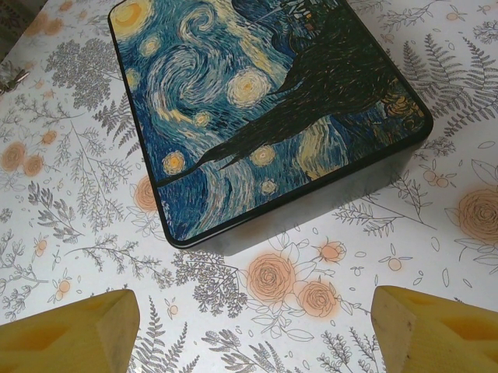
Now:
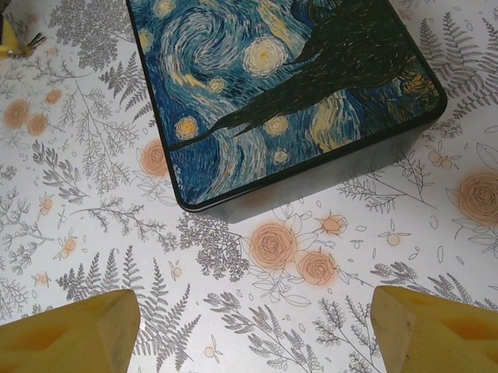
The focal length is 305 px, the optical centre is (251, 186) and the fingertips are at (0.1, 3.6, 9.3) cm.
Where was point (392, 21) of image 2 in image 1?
[371, 46]
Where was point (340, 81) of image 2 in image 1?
[324, 107]
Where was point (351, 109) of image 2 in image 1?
[337, 135]
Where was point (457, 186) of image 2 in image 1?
[456, 204]
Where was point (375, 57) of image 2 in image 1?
[357, 82]
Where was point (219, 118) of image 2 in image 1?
[205, 151]
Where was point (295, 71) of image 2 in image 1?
[279, 100]
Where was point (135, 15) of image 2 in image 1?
[122, 56]
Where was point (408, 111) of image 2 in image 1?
[394, 133]
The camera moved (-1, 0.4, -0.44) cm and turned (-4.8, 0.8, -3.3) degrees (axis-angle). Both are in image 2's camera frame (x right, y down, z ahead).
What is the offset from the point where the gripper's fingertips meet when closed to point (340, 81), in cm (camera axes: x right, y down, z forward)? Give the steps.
Same point in image 1: (324, 107)
Lens distortion: small, but the point shifts too little to triangulate reliably
Estimated depth ~ 19.3 cm
Right of the camera = (x - centre x) * depth / focal length = (340 - 251) * 19.3 / 305 = 5.6 cm
Down from the camera = (y - centre y) * depth / focal length = (81 - 186) * 19.3 / 305 = -6.6 cm
From the fingertips = (right, down, depth) - fingertips = (5.6, -6.6, 19.3) - (0.1, 3.6, 9.3) = (5.5, -10.2, 10.0) cm
If I closed now, would that point be between the fingertips? no
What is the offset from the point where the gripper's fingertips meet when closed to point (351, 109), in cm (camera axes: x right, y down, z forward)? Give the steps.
Same point in image 1: (337, 135)
Lens distortion: small
Corrected for the turn = (337, 135) rotated by (4.8, -0.8, 3.3) degrees = (337, 114)
Disparity in x = 337 - 351 = -14 px
Pixels from centre = 337 - 251 = 86 px
Depth = (focal length * move right - pixels from centre * move ahead) / disparity = (305 * (-1) - 86 * (-0.44)) / (-14) = (-305 - (-37.84)) / (-14) = -267.16 / (-14) = 19.1 cm
Right of the camera = (x - centre x) * depth / focal length = (351 - 251) * 19.1 / 305 = 6.3 cm
Down from the camera = (y - centre y) * depth / focal length = (109 - 186) * 19.1 / 305 = -4.8 cm
From the fingertips = (right, down, depth) - fingertips = (6.3, -4.8, 19.1) - (0.1, 3.6, 9.3) = (6.2, -8.4, 9.8) cm
If I closed now, would that point be between the fingertips? no
